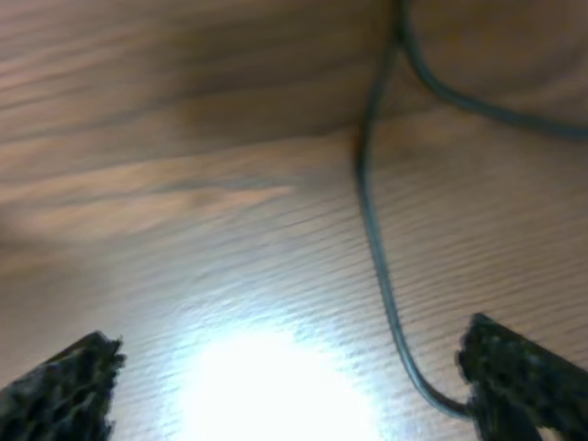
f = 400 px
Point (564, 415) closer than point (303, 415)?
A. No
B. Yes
B.
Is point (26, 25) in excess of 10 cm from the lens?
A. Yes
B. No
A.
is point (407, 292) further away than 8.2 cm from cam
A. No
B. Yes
B.
